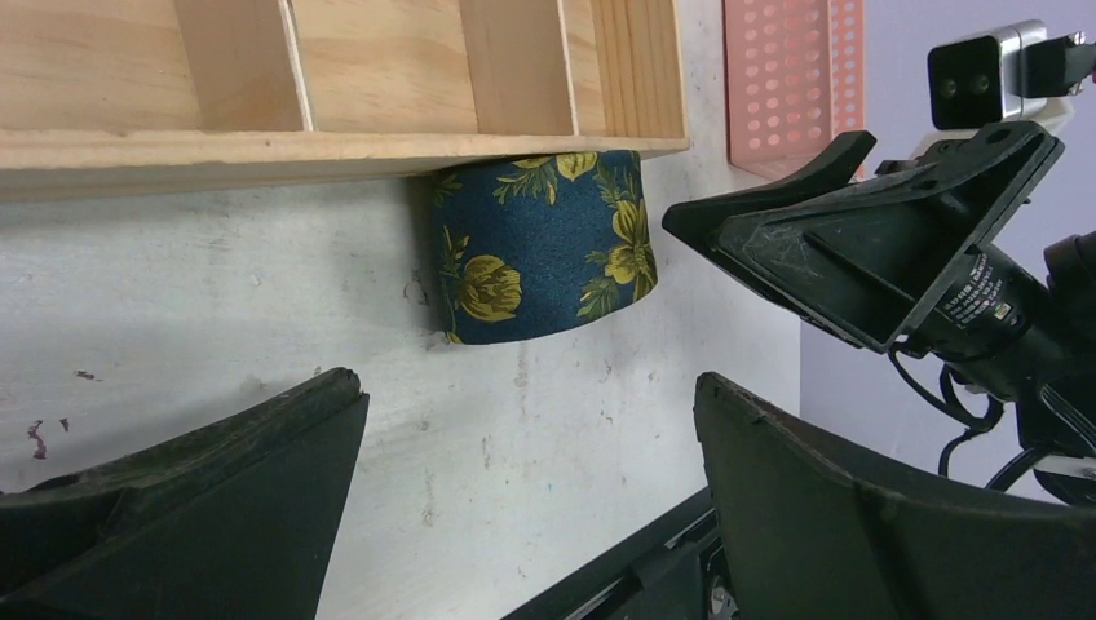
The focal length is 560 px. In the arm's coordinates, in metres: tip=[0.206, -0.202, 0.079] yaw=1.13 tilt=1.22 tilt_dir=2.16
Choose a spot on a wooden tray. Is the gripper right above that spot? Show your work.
Wooden tray: pixel (169, 96)
Where the gripper would land: (359, 370)
Offset right in the picture ≈ -0.063 m
Offset up in the picture ≈ 0.072 m
Picture right, in the arm's axes = (cos(yaw), sin(yaw)) = (cos(1.13), sin(1.13)) = (0.427, 0.904)
Picture up, in the arm's axes = (-sin(yaw), cos(yaw)) = (-0.904, 0.427)
Move = offset right × picture right + offset up × picture up = -0.063 × (0.427, 0.904) + 0.072 × (-0.904, 0.427) = (-0.092, -0.026) m
New position = tip + move = (0.206, -0.202) + (-0.092, -0.026) = (0.114, -0.228) m
Length of the move = √((-0.092)² + (-0.026)²) = 0.096 m
Lined up (within 0.02 m)? 0.096 ≥ 0.02, so no
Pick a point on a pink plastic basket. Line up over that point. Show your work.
Pink plastic basket: pixel (792, 38)
Where the gripper would land: (359, 370)
Offset right in the picture ≈ 0.345 m
Offset up in the picture ≈ 0.256 m
Picture right, in the arm's axes = (cos(yaw), sin(yaw)) = (cos(1.13), sin(1.13)) = (0.427, 0.904)
Picture up, in the arm's axes = (-sin(yaw), cos(yaw)) = (-0.904, 0.427)
Move = offset right × picture right + offset up × picture up = 0.345 × (0.427, 0.904) + 0.256 × (-0.904, 0.427) = (-0.084, 0.421) m
New position = tip + move = (0.206, -0.202) + (-0.084, 0.421) = (0.122, 0.219) m
Length of the move = √((-0.084)² + 0.421²) = 0.429 m
Lined up before the move (within 0.02 m)? 0.429 ≥ 0.02, so no
